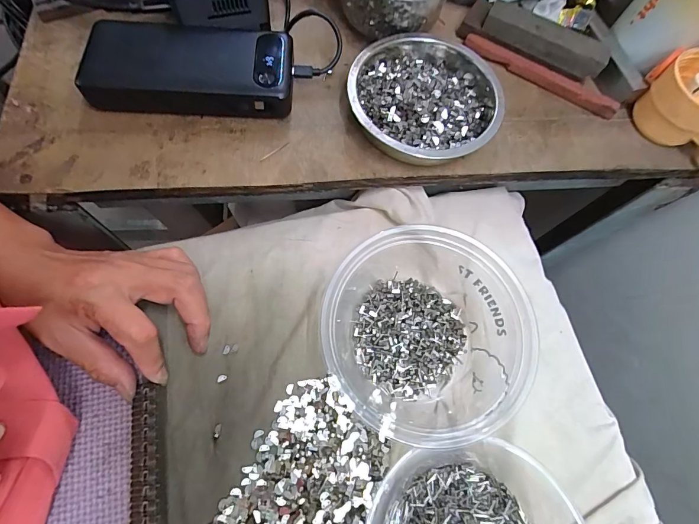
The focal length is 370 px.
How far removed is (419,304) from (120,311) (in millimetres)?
200

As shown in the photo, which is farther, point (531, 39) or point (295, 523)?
point (531, 39)

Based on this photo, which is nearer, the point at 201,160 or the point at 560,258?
the point at 201,160

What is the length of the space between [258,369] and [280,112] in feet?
0.656

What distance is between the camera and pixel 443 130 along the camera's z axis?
0.287 m

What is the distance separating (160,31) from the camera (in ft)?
0.981

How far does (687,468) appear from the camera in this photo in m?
0.410

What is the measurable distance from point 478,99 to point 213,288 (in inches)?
10.60

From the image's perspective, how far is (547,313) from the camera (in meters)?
0.301

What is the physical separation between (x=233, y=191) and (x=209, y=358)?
12.6 centimetres

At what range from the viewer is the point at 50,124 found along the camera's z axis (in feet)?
0.935

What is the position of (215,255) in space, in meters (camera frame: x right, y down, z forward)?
(-0.105, -0.005, 0.291)

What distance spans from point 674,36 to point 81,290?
477 millimetres

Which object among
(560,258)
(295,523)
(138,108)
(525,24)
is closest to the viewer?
(295,523)

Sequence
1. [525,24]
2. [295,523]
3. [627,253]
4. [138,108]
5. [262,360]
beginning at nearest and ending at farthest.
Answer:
[295,523], [262,360], [138,108], [525,24], [627,253]

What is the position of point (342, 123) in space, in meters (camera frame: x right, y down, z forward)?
(-0.006, -0.116, 0.310)

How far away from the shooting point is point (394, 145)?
0.895 feet

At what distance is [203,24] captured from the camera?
0.309 metres

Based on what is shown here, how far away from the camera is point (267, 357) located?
0.260m

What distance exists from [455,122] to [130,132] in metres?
0.256

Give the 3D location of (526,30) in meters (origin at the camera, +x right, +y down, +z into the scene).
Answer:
(0.154, -0.202, 0.324)

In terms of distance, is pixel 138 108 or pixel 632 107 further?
pixel 632 107

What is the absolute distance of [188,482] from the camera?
0.230 meters
